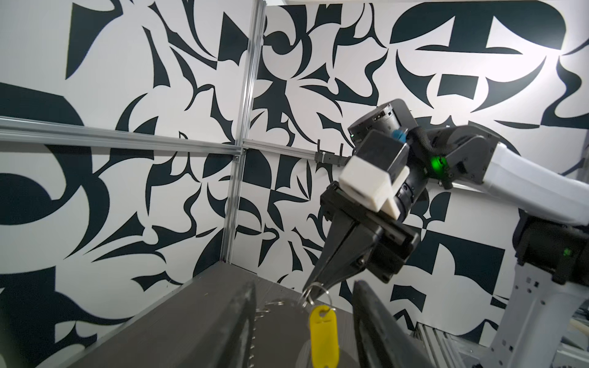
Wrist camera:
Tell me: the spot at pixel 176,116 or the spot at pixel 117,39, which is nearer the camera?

spot at pixel 117,39

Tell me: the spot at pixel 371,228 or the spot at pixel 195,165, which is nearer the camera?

spot at pixel 371,228

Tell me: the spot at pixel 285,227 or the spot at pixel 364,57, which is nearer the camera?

spot at pixel 364,57

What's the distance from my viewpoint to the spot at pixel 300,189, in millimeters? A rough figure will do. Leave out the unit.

761

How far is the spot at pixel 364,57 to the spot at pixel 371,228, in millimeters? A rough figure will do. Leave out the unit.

650

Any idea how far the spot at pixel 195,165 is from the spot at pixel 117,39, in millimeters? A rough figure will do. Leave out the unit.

329

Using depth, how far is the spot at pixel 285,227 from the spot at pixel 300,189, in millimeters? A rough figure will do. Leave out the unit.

151

